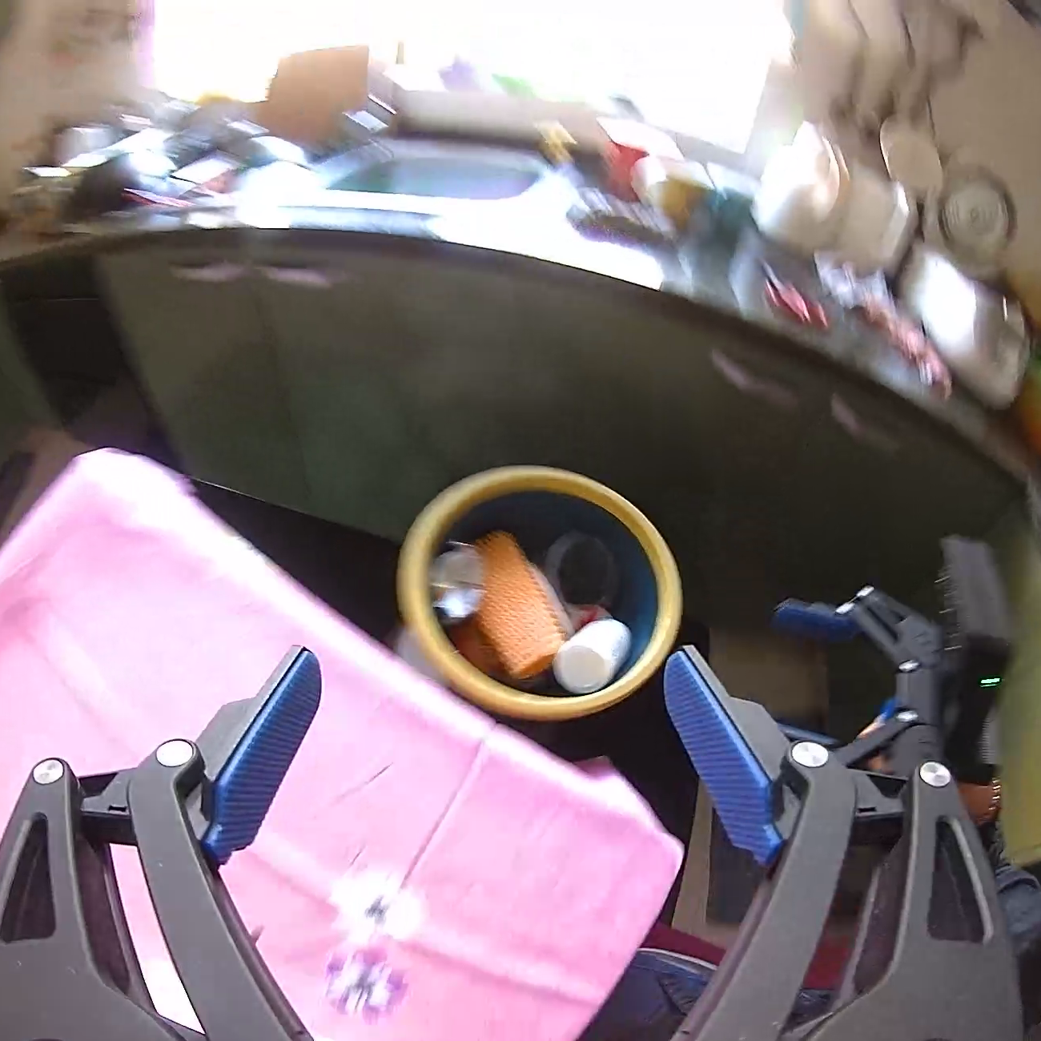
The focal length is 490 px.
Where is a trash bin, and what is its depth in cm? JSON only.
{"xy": [665, 633], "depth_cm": 37.7}
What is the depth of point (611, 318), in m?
0.569
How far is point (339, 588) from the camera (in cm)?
104.2
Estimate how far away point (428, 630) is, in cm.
37.4
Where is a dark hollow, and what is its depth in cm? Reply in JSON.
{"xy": [580, 565], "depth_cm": 48.4}
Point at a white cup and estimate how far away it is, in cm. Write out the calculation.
Position in the image: (592, 655)
Edges: (562, 687), (624, 625)
Apparent size = √((624 − 562)² + (687 − 625)²) = 88 px
Physical size ≈ 7.6 cm
Depth = focal length × physical size ÷ apparent size = 490 × 7.6 ÷ 88 = 42.3 cm
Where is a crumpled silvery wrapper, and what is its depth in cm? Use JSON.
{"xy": [456, 585], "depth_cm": 45.0}
